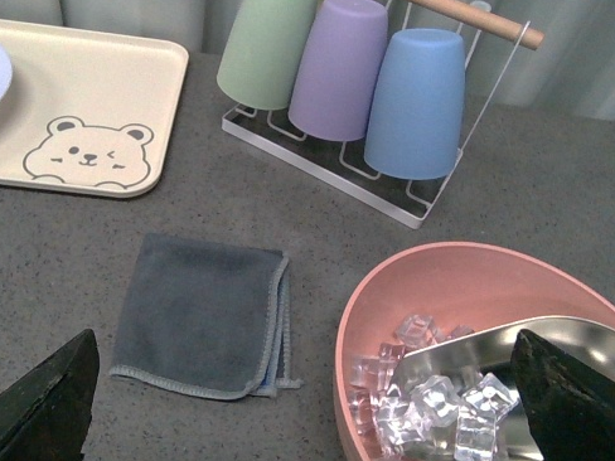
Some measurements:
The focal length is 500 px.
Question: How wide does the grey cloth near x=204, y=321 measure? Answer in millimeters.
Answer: approx. 123 millimeters

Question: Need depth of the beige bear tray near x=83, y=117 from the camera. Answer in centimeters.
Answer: approx. 51.8 centimeters

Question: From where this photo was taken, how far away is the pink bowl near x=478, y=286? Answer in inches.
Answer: approx. 13.5 inches

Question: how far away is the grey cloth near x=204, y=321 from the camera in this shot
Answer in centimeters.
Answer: approx. 36.8 centimeters

